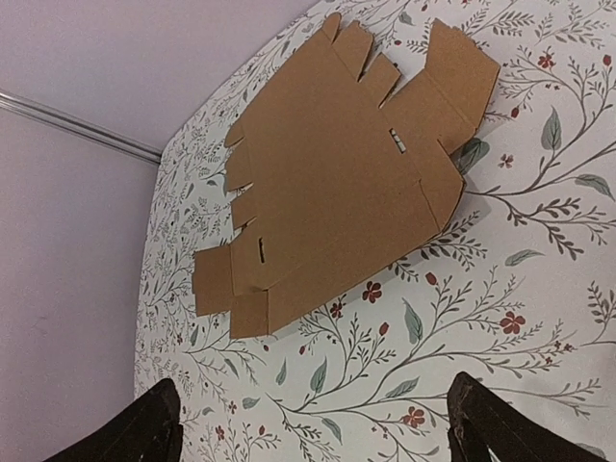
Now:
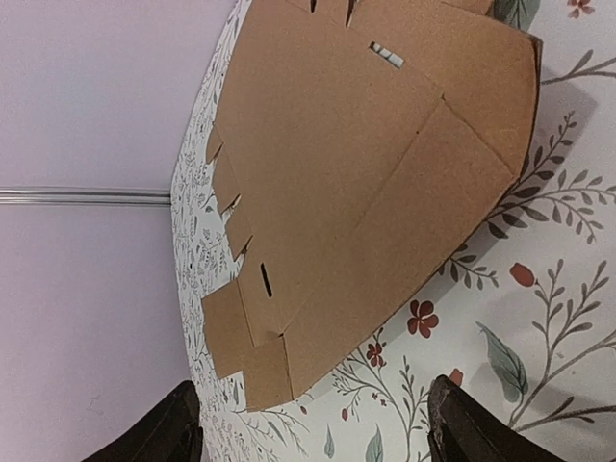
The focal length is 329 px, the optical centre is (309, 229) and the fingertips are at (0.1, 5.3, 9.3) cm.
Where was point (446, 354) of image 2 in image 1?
[381, 314]
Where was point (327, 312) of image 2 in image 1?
[312, 278]
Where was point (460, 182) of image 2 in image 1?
[413, 225]
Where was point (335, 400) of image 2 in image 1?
[297, 340]
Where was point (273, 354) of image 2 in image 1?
[256, 302]
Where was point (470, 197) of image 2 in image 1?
[415, 234]
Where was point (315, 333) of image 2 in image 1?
[296, 291]
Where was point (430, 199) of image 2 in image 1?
[396, 230]
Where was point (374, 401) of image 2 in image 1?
[328, 341]
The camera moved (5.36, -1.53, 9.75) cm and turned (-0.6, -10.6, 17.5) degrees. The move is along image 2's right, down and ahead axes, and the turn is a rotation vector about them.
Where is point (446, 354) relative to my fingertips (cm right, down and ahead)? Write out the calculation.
Match in image 1: (381, 314)
Lens distortion: too large to triangulate
Estimated depth ≈ 11.5 cm
Right of the camera ≈ 5.4 cm
Down from the camera ≈ 4.9 cm
From the fingertips = (right, down, depth) - fingertips = (5.4, 4.9, 11.5) - (0.1, 5.3, 9.3) = (5.3, -0.4, 2.2) cm
Is that point where the fingertips would close? no
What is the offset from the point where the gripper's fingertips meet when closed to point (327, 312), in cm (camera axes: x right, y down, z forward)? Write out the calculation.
Match in image 1: (312, 278)
Lens distortion: small
Corrected for the turn = (312, 278) rotated by (0.6, 10.6, -17.5) degrees = (387, 263)
Shift in x = 387 - 327 = 60 px
Pixels from centre = 387 - 309 = 78 px
Depth = (focal length * move right - pixels from centre * move ahead) / shift = (329 * 5.36 - 78 * 9.75) / 60 = (1763.44 - 760.5) / 60 = 1002.94 / 60 = 16.7 cm
Right of the camera = (x - centre x) * depth / focal length = (327 - 309) * 16.7 / 329 = 0.9 cm
Down from the camera = (y - centre y) * depth / focal length = (312 - 229) * 16.7 / 329 = 4.2 cm
From the fingertips = (right, down, depth) - fingertips = (0.9, 4.2, 16.7) - (0.1, 5.3, 9.3) = (0.8, -1.1, 7.4) cm
Is that point where the fingertips would close? no
